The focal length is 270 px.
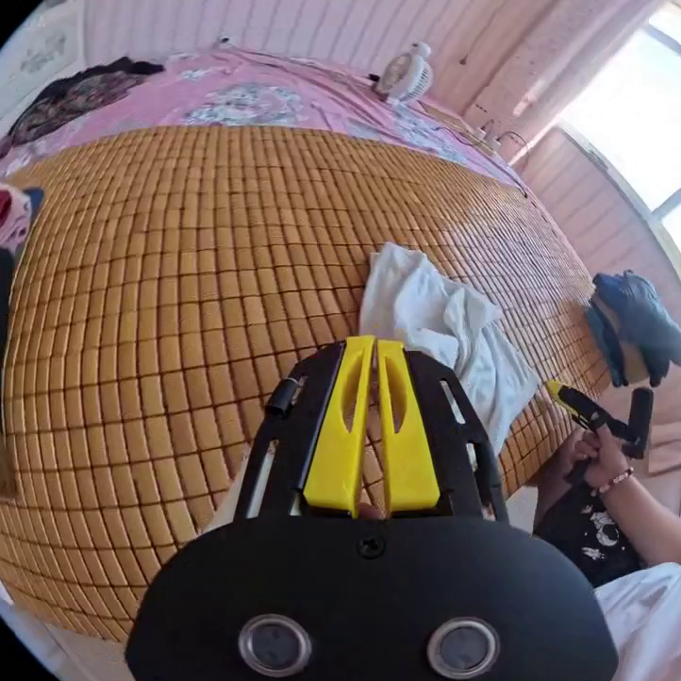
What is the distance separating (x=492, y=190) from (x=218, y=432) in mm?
1012

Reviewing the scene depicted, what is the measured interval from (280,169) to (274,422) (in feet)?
1.624

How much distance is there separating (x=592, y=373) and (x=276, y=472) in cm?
78.5

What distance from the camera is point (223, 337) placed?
0.908ft

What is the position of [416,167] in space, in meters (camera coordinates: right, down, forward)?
(0.188, -0.464, 0.600)

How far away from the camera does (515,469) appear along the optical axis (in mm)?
310

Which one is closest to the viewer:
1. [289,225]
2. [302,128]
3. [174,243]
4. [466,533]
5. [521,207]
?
[466,533]

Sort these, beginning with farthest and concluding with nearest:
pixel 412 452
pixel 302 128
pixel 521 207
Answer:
pixel 521 207 → pixel 302 128 → pixel 412 452

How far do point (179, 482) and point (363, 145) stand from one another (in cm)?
74.8

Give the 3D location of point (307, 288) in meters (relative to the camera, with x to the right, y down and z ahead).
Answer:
(-0.043, -0.067, 0.339)

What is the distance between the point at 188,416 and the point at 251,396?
0.067 meters

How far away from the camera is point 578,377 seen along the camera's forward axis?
0.452 meters

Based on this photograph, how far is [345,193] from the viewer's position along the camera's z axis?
0.450 metres

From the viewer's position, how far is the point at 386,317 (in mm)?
338

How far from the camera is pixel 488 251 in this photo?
0.527 meters

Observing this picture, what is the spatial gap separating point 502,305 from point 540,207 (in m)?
0.885

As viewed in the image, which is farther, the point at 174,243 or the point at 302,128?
the point at 302,128

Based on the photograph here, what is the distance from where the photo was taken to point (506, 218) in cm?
65.6

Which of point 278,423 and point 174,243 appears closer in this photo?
point 278,423

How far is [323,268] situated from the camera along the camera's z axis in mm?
364

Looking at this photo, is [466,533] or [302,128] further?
[302,128]

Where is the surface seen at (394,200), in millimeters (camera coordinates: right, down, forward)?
(104, -288, 494)

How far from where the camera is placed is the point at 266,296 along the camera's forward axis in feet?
1.035
